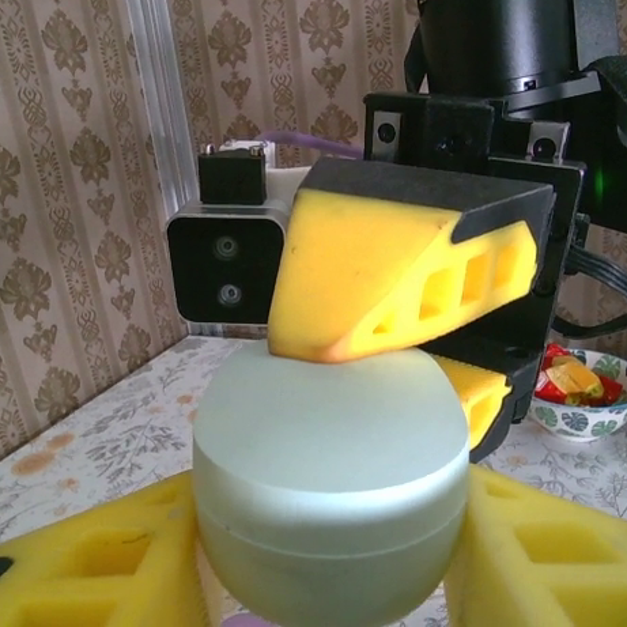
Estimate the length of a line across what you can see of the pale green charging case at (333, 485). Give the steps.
True size ≈ 3.6 cm
Edge pixels: (193, 481), (466, 489)
Size in pixels = √((466 - 193)² + (489 - 481)²) = 273 px
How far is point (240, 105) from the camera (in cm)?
76.0
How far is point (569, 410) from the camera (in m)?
0.452
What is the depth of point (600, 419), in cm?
45.2
